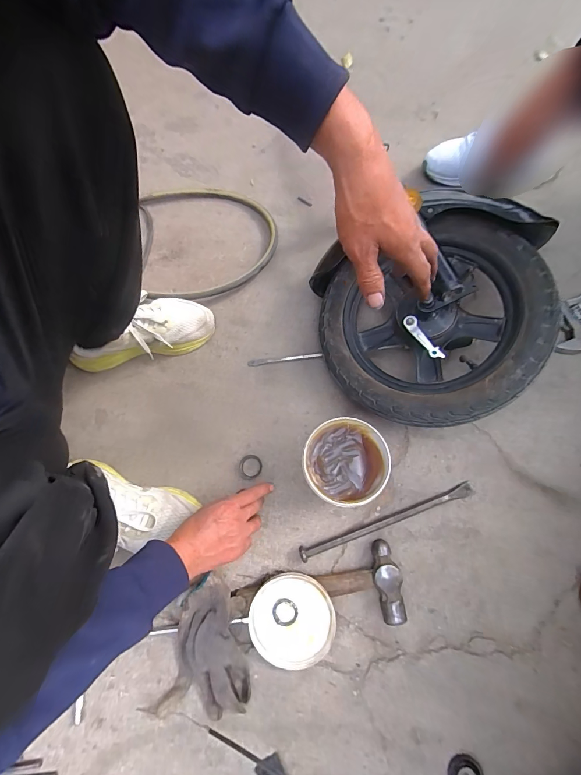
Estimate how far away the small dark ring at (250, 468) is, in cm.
58.1
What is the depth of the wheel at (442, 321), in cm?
55.1
